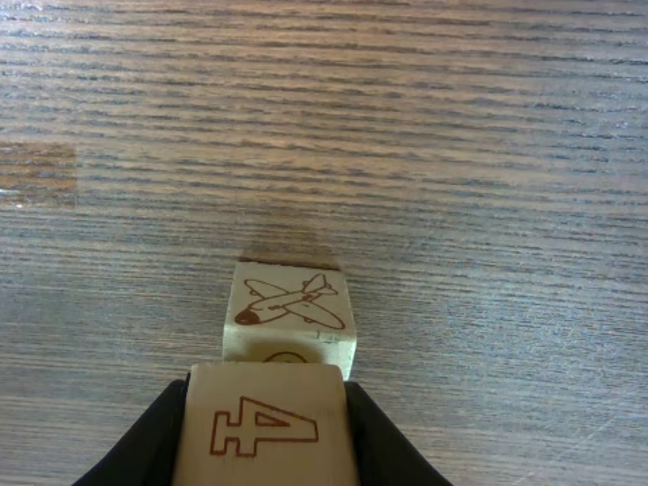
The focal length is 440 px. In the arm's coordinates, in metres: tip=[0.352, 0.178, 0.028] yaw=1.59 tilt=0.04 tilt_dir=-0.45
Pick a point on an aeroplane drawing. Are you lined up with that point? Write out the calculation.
Aeroplane drawing: at (281, 303)
Going straight down, the gripper lands at: (267, 377)
Gap right in the picture: about 0.003 m
Gap up in the picture: about 0.013 m
Picture right, in the arm's axes = (cos(yaw), sin(yaw)) = (cos(1.59), sin(1.59)) = (-0.019, 1.000)
Picture up, in the arm's axes = (-sin(yaw), cos(yaw)) = (-1.000, -0.019)
Move = gap right * picture right + gap up * picture up = 0.003 * (-0.019, 1.000) + 0.013 * (-1.000, -0.019) = (-0.013, 0.003) m
New position = tip + move = (0.352, 0.178) + (-0.013, 0.003) = (0.339, 0.181) m
Length of the move = sqrt((-0.013)^2 + 0.003^2) = 0.013 m
Lined up (within 0.02 m)? 0.013 < 0.02, so yes
